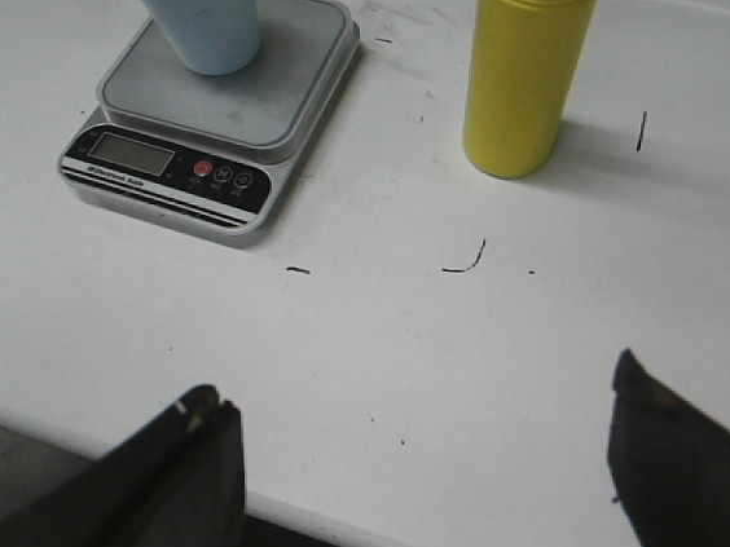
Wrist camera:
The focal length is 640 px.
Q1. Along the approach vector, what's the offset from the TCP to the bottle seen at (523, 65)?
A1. 25.7 cm

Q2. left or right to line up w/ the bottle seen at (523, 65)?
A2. right

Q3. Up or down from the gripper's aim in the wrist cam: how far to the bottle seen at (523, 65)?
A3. 4.4 cm up

